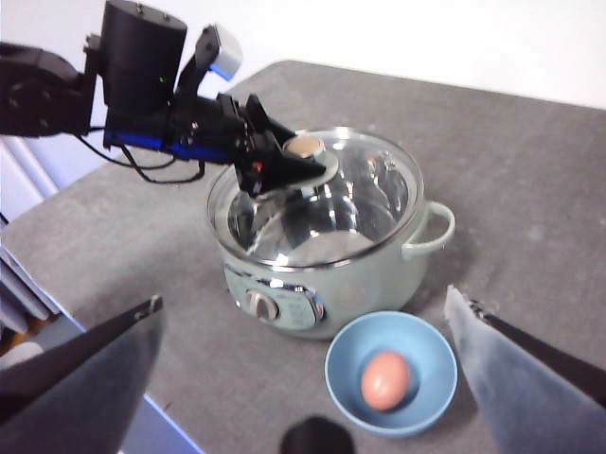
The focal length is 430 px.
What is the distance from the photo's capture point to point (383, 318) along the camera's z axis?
1.434 feet

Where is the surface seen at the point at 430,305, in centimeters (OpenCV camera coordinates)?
(14.0, 9.4, 50.0)

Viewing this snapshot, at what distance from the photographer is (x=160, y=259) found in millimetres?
629

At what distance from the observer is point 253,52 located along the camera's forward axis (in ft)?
3.717

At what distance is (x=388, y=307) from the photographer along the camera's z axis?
45.3cm

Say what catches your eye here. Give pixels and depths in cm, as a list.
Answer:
- egg [384, 378]: 40.4 cm
- blue plate [341, 378]: 41.8 cm
- lid [361, 199]: 56.1 cm
- steamer [379, 274]: 41.8 cm

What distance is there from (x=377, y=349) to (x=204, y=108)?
294mm

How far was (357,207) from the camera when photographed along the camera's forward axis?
570 mm

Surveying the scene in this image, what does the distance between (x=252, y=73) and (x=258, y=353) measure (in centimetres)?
90.1

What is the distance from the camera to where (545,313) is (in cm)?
46.8

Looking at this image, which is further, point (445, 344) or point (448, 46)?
point (448, 46)

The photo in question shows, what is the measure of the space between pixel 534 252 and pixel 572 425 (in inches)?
19.95

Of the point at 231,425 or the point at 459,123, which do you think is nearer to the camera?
the point at 231,425

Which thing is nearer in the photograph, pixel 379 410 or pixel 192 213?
pixel 379 410

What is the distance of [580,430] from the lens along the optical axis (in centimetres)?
7.8

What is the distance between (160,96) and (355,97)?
0.589 meters

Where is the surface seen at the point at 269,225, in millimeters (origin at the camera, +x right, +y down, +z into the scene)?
(-53, 0, 550)

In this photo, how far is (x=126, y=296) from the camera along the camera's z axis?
0.585 meters
